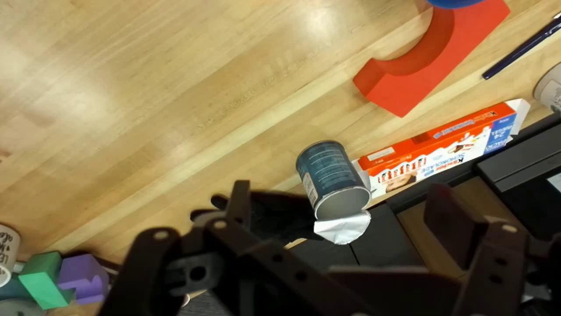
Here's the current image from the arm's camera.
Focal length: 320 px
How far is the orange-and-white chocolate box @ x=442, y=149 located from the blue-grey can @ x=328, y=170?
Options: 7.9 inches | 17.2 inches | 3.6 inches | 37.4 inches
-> 7.9 inches
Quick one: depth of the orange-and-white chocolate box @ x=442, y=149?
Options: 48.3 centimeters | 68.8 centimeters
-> 48.3 centimeters
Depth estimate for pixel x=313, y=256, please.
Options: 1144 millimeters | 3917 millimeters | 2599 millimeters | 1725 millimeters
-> 2599 millimeters
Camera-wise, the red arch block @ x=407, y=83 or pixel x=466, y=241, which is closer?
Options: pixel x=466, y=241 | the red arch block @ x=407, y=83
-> pixel x=466, y=241
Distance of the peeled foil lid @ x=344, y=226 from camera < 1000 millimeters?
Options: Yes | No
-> Yes
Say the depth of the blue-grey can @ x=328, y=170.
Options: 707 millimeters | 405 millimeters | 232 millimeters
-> 405 millimeters
